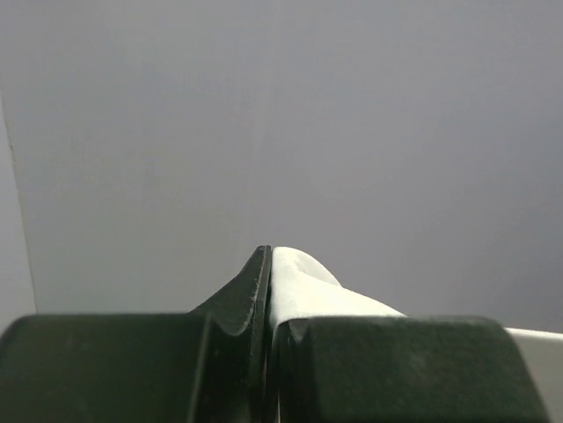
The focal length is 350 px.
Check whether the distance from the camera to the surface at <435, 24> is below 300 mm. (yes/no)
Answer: No
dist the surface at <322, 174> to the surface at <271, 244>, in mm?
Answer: 164 mm
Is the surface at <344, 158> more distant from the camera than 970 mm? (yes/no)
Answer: No
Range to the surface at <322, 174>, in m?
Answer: 0.615 m
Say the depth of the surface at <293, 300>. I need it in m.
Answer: 0.088 m
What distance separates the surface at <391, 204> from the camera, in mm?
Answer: 645 mm
